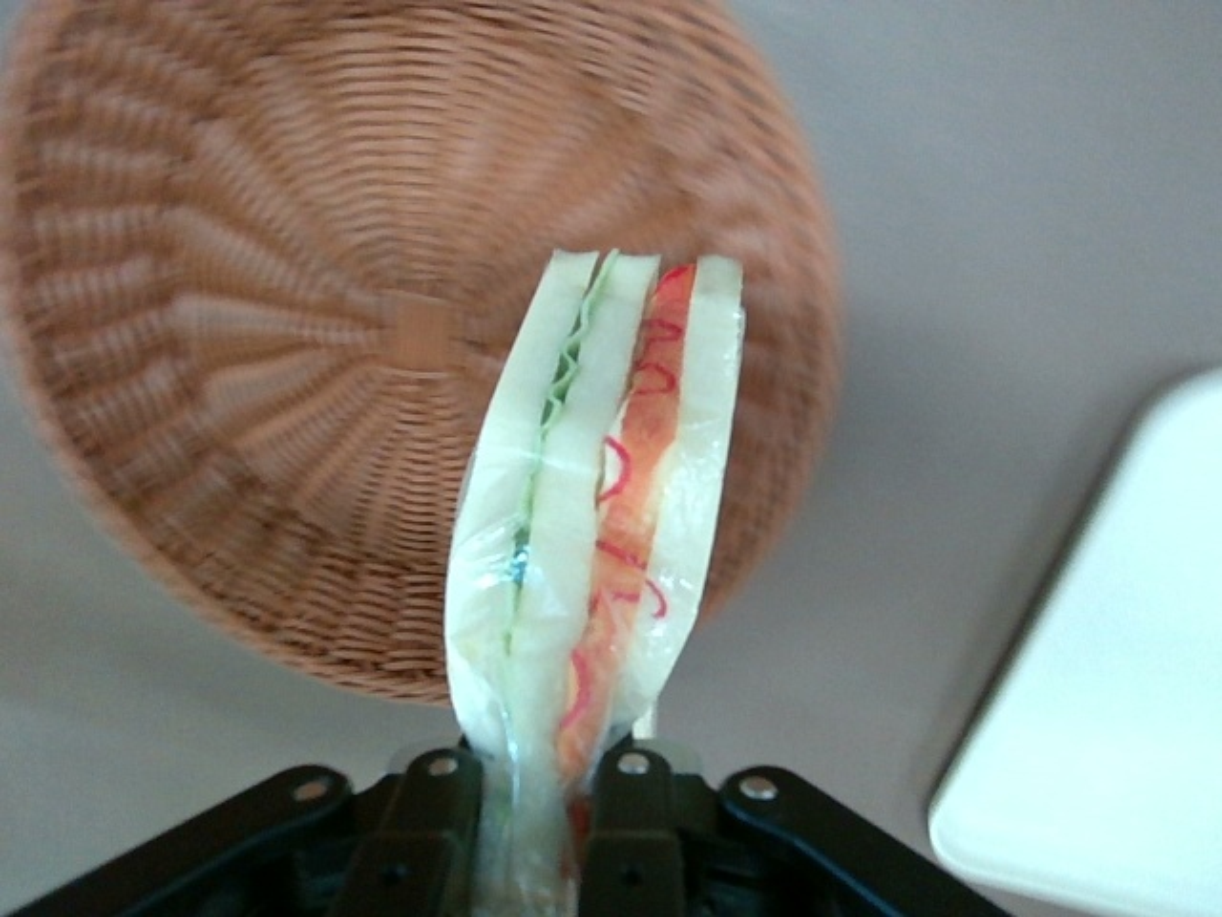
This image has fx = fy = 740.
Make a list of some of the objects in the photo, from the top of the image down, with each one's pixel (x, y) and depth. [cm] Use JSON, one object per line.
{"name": "brown wicker basket", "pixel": [272, 268], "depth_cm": 29.1}
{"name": "white plastic tray", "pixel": [1091, 778], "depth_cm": 35.0}

